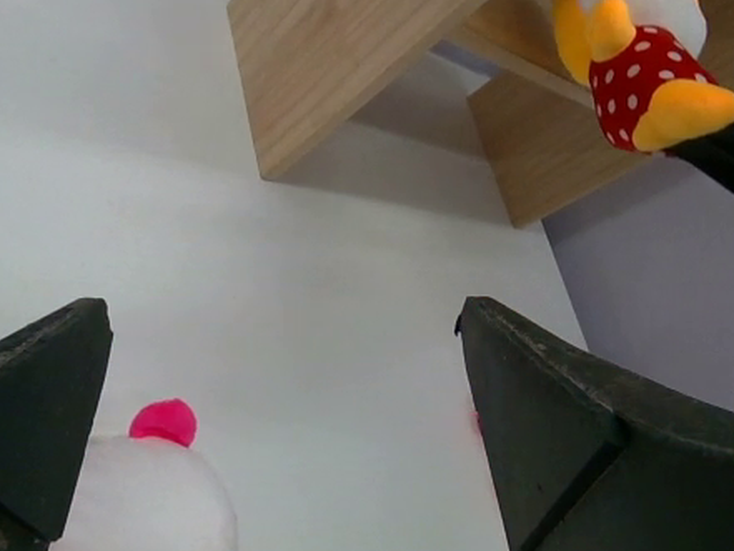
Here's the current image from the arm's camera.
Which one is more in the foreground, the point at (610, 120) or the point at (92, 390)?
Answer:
Comparing the point at (610, 120) and the point at (92, 390), the smaller distance from the camera belongs to the point at (92, 390).
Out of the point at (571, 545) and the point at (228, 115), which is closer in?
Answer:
In the comparison between the point at (571, 545) and the point at (228, 115), the closer to the camera is the point at (571, 545).
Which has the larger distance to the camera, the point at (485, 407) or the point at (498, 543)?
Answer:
Seen from the camera, of the point at (485, 407) and the point at (498, 543) the further one is the point at (498, 543).
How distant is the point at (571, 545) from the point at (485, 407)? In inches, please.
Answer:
The 3D distance between the point at (485, 407) and the point at (571, 545) comes to 1.7 inches.
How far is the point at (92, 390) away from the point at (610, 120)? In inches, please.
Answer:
The point at (610, 120) lies at a distance from the point at (92, 390) of about 14.7 inches.
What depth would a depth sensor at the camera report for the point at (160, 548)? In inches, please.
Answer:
The camera is separated from the point at (160, 548) by 11.7 inches.
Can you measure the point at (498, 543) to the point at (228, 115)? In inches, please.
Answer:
As the crow flies, the point at (498, 543) to the point at (228, 115) is 17.1 inches.
